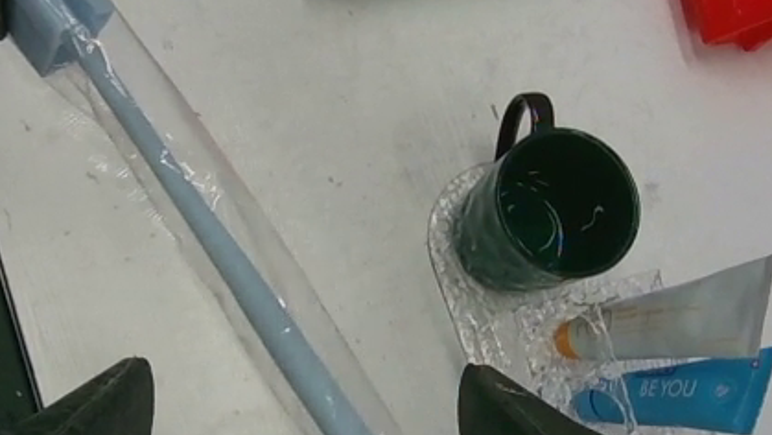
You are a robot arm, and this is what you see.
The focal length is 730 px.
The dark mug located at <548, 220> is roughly 9 cm across.
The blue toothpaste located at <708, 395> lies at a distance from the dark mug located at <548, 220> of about 17 cm.
